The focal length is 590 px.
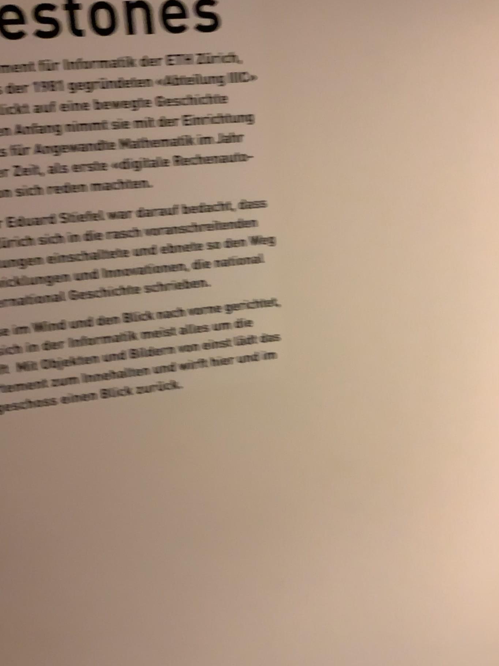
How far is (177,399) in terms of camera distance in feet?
3.50

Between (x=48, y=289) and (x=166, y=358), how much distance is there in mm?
234

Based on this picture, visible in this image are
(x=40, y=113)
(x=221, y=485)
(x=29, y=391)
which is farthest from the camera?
(x=221, y=485)

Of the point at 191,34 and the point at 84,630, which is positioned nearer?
the point at 191,34

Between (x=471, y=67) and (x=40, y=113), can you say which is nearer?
(x=40, y=113)

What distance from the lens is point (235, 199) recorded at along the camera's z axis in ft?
3.39

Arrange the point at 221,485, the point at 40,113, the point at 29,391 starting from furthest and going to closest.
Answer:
1. the point at 221,485
2. the point at 29,391
3. the point at 40,113

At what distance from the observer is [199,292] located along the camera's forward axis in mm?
1046

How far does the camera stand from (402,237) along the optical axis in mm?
1097

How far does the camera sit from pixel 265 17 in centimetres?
99

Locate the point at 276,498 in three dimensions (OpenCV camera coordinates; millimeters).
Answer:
(52, 315, 1127)

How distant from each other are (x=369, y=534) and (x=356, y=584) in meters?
0.10

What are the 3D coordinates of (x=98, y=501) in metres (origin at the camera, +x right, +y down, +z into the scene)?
(-0.27, 0.30, 1.07)

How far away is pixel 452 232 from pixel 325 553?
67 centimetres

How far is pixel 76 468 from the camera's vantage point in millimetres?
1057

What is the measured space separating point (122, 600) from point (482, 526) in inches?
28.6

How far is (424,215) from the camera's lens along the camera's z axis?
1.10 m

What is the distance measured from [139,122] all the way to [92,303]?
32cm

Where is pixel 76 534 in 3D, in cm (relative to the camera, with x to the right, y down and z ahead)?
(-31, 36, 108)

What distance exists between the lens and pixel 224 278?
1.05 m

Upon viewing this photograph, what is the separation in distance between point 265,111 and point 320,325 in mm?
395

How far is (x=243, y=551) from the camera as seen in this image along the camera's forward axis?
1132 mm

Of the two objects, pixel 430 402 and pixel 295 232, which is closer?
pixel 295 232
